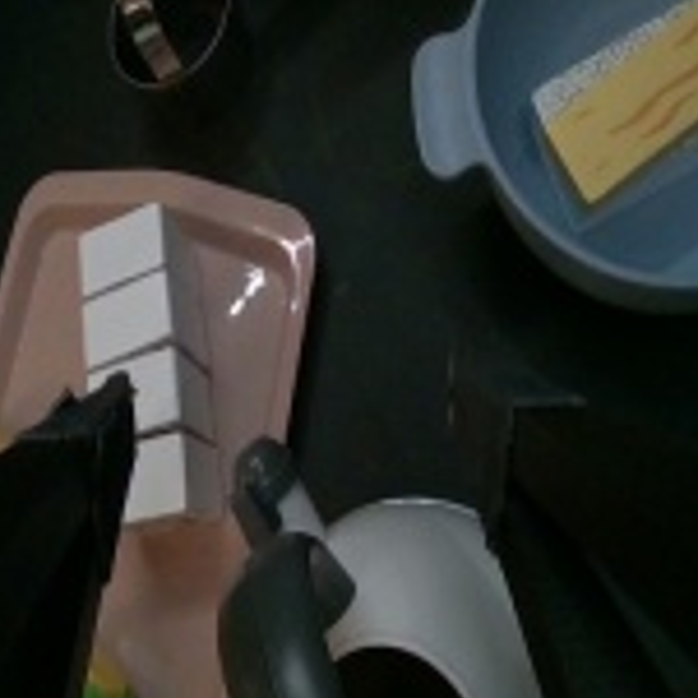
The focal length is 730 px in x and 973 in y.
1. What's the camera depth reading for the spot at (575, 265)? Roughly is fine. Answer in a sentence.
The spot at (575, 265) appears at a camera distance of 9 inches.
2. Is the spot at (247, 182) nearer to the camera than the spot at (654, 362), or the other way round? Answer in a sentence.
In the comparison between the spot at (654, 362) and the spot at (247, 182), the closer to the camera is the spot at (654, 362).
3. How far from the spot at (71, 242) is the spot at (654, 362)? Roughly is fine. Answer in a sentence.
A straight line from the spot at (654, 362) to the spot at (71, 242) would be 10 inches long.
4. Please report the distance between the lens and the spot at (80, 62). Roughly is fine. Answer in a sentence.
The photo places the spot at (80, 62) at a depth of 14 inches.
